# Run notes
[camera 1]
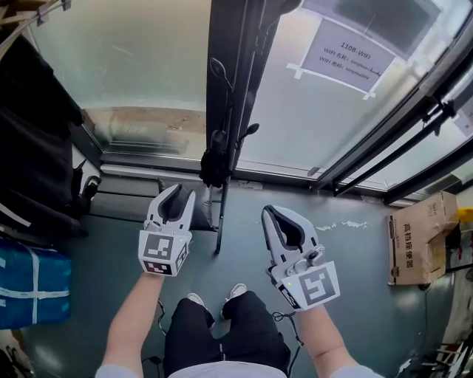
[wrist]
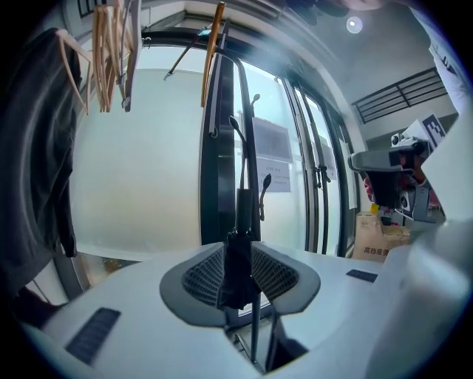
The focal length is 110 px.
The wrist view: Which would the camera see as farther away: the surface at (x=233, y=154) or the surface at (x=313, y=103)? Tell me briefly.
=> It would be the surface at (x=313, y=103).
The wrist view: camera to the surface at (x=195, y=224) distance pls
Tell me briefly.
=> 46.3 centimetres from the camera.
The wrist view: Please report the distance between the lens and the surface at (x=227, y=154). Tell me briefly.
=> I'd estimate 55.4 centimetres.
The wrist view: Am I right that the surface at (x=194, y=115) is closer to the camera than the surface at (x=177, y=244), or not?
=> No.
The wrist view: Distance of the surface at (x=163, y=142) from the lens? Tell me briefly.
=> Somewhere near 45.3 centimetres.
